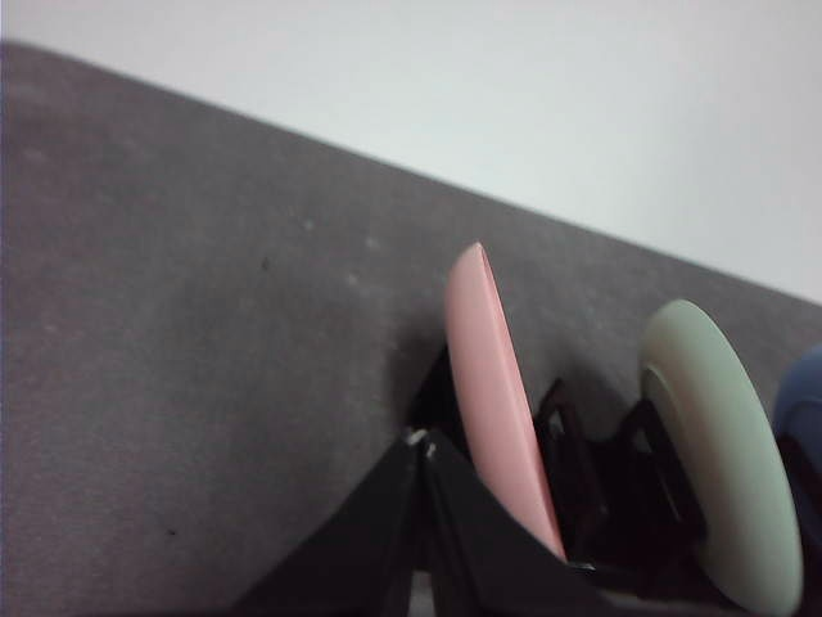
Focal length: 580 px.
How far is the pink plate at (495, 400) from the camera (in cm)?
26.9
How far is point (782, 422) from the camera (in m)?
0.462
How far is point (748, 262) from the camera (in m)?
0.874
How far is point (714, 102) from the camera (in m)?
0.717
